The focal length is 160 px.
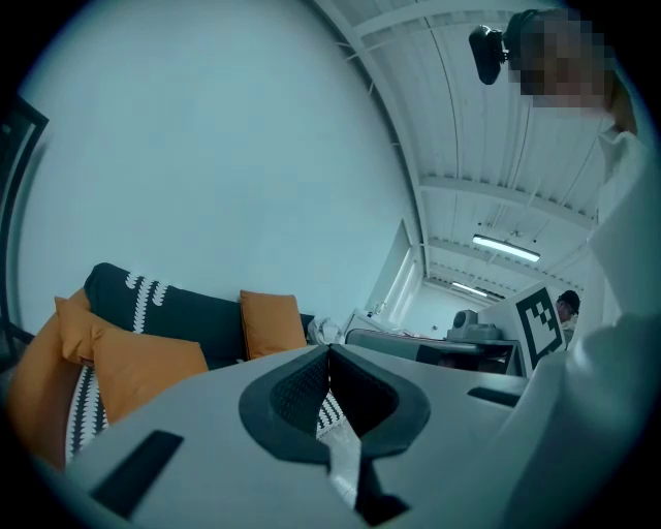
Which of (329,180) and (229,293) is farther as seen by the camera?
(329,180)

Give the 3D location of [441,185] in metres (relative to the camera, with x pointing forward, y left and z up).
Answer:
(1.683, -1.478, 1.056)

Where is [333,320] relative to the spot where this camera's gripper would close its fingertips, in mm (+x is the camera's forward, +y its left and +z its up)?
(997, -15, -357)

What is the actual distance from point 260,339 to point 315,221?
0.797m

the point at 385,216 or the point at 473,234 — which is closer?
the point at 385,216

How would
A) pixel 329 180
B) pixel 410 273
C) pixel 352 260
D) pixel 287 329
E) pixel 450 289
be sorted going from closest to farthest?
pixel 287 329 → pixel 329 180 → pixel 352 260 → pixel 410 273 → pixel 450 289

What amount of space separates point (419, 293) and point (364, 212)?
4.769m

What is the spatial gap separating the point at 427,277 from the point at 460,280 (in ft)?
3.695

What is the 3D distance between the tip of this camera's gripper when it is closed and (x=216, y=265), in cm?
80.3

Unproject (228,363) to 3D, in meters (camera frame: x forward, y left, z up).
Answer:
(0.655, 0.530, -0.516)

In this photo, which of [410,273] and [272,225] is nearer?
[272,225]

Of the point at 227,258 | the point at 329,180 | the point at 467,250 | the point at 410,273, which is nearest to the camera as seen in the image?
the point at 227,258

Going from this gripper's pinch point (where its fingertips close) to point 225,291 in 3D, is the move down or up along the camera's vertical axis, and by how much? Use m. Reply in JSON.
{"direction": "down", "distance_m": 0.090}

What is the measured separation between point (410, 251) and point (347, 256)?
100.76 inches

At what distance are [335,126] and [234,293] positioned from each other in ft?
4.255

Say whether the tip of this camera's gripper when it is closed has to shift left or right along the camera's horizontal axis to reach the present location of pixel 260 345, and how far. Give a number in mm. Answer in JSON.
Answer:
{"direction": "left", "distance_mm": 344}

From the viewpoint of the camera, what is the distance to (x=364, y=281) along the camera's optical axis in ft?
5.971

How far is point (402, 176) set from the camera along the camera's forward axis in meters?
1.861

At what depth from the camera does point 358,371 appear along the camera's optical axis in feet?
0.248

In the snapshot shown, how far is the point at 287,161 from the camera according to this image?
779 millimetres

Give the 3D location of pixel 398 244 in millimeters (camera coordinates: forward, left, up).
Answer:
(2592, -1191, 361)

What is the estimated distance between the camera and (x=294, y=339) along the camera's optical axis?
83.3cm

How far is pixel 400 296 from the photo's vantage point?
12.080 ft

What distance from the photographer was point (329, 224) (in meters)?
1.160

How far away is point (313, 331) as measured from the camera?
105.4 cm

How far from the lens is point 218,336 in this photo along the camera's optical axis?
65.9 cm

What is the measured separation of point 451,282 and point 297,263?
5369mm
